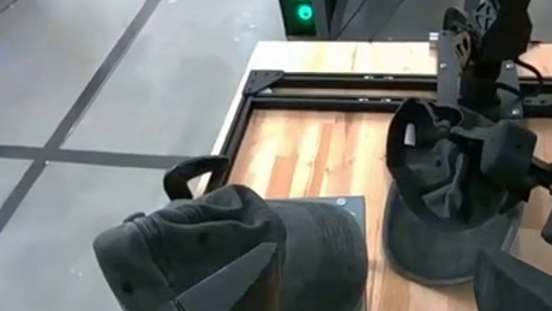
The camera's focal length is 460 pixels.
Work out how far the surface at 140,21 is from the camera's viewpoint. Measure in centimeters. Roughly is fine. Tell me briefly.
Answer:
Measured from the camera, the surface at 140,21 is 280 centimeters away.
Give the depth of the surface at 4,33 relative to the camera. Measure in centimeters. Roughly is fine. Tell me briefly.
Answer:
In camera coordinates, the surface at 4,33 has a depth of 297 centimeters.
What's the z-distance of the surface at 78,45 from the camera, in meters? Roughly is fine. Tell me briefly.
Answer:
Looking through the camera, the surface at 78,45 is about 2.74 meters away.
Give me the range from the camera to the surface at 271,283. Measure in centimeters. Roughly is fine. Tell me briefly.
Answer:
The z-distance from the camera to the surface at 271,283 is 9 centimeters.
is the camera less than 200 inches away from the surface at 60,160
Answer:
yes
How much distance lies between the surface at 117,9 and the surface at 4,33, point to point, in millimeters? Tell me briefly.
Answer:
From the surface at 117,9 to the surface at 4,33 it is 658 millimeters.
